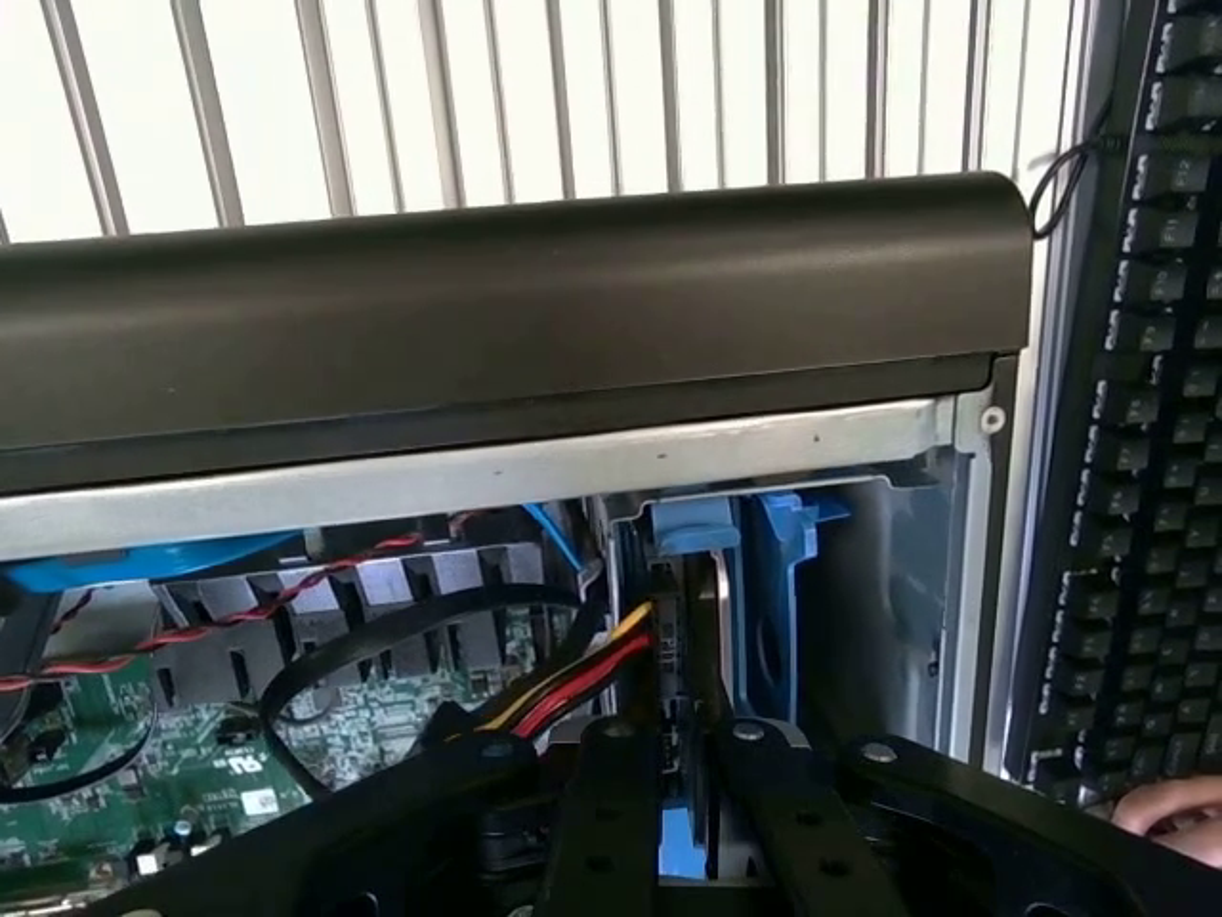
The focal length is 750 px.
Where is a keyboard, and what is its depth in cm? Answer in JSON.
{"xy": [1117, 669], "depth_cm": 33.5}
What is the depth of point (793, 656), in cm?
19.2
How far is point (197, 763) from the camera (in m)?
0.31
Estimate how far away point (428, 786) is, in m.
0.09
